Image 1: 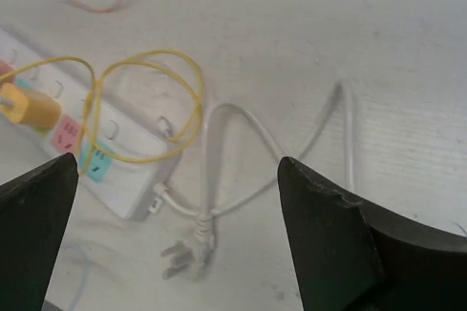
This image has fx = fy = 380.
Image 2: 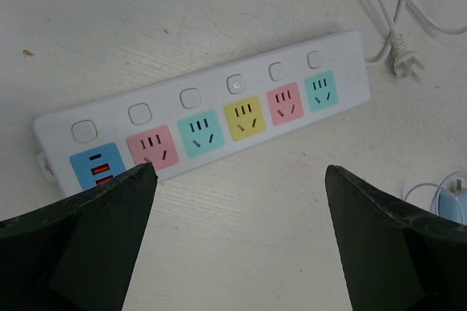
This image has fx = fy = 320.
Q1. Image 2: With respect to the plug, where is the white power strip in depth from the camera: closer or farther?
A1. closer

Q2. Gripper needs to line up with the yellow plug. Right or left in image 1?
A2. left

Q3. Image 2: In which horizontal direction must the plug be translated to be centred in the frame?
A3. left

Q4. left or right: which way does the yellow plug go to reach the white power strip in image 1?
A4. right

